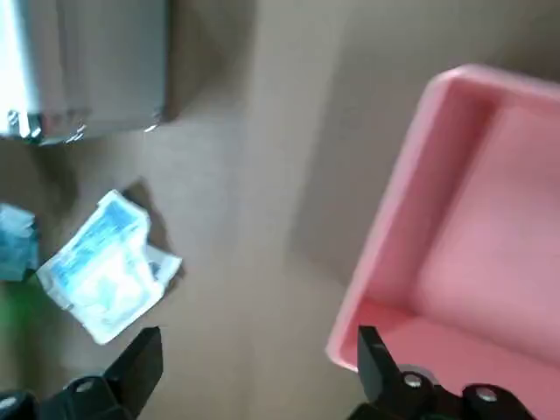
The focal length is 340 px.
Camera distance of point (x=413, y=325)? Give it in inches.
13.5
Checking: how far is point (x=410, y=164) from point (x=315, y=399)? Give it in inches.
14.1
At what distance from the camera does point (x=545, y=162) appear? Give it in inches.
11.2
Estimate depth: point (x=226, y=199). Give it in inches.
15.1
Point (x=452, y=360) vs point (x=315, y=399): is the first one nearer the camera?
yes
